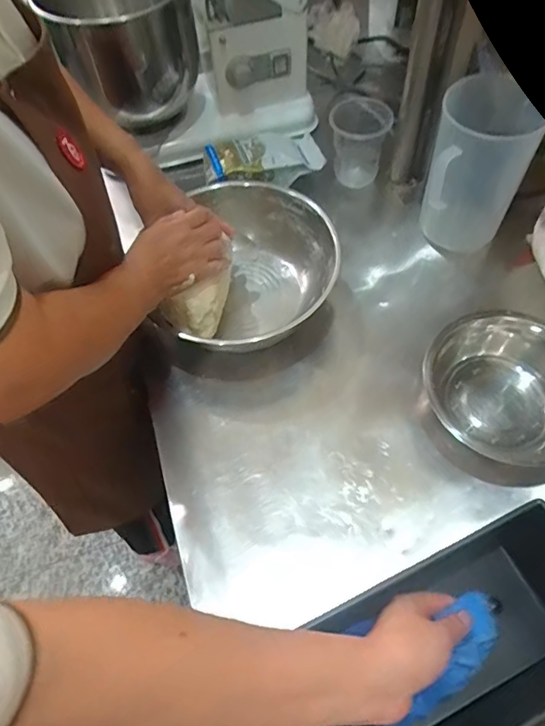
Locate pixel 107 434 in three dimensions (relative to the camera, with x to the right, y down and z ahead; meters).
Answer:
(-0.227, 0.099, 0.689)

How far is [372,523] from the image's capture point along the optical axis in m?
0.570

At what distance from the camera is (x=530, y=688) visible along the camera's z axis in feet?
1.555

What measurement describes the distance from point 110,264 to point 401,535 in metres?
0.437

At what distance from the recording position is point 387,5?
971 mm

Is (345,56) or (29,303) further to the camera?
(345,56)

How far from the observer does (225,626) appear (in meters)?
0.313

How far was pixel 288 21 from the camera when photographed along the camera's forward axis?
2.589ft

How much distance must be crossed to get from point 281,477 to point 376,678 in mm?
274

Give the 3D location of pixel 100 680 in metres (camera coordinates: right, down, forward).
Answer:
(-0.090, 0.165, 0.262)

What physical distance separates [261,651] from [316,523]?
26.3 centimetres

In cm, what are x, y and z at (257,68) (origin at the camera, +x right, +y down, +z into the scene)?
(-2.4, -49.0, 83.3)

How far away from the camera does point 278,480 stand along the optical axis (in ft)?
1.948

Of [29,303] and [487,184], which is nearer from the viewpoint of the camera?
[29,303]

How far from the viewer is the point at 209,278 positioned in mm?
622

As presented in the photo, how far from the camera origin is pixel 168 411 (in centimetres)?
63.0

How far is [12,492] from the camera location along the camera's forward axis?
1445 millimetres

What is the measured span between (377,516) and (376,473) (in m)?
0.049

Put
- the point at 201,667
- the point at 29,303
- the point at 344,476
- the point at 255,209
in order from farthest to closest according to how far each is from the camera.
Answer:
the point at 255,209, the point at 344,476, the point at 29,303, the point at 201,667

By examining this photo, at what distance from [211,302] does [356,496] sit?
294 millimetres

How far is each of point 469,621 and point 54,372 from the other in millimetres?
402

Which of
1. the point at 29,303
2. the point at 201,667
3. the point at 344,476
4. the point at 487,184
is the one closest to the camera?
the point at 201,667

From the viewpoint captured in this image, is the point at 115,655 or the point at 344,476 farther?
the point at 344,476
